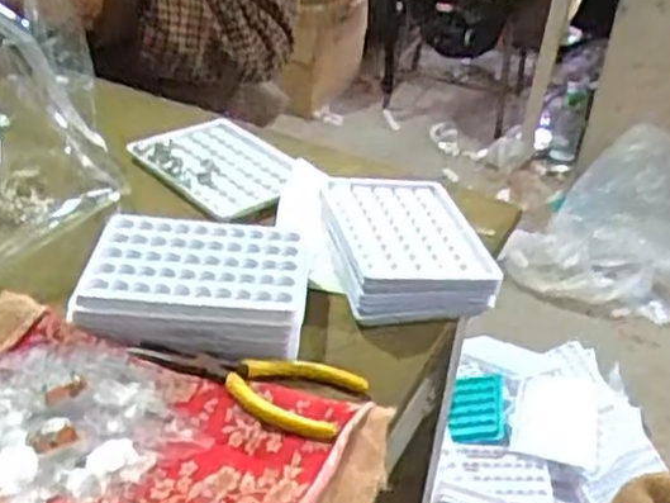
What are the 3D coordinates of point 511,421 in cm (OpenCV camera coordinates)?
(20.3, 19.5, 98.5)

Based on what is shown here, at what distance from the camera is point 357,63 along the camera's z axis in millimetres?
2349

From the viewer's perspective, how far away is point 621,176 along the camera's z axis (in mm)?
1951

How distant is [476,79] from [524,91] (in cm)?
16.4

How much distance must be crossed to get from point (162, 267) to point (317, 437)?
0.146 metres

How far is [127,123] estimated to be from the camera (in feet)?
2.620

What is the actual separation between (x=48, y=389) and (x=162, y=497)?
0.084 m

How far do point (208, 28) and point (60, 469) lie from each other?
2.079 ft

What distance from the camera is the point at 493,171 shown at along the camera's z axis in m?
2.422

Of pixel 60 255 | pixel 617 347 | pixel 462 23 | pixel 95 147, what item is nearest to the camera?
pixel 60 255

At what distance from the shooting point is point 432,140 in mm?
2404

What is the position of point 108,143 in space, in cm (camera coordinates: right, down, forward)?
(-16.8, -8.0, 66.2)

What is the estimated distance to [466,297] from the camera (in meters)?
0.541

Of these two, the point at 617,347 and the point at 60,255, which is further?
the point at 617,347

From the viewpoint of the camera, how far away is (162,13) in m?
0.922

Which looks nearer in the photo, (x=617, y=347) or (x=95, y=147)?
(x=95, y=147)

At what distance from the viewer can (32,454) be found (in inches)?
16.16

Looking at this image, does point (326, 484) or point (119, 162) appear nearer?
point (326, 484)

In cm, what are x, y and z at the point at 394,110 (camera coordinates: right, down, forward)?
(17.6, -41.1, 253.6)

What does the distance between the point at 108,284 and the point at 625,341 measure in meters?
1.485

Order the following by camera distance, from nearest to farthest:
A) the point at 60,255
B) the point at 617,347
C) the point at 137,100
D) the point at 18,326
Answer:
the point at 18,326 → the point at 60,255 → the point at 137,100 → the point at 617,347

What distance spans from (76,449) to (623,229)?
1.666 metres

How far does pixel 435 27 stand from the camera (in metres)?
2.514
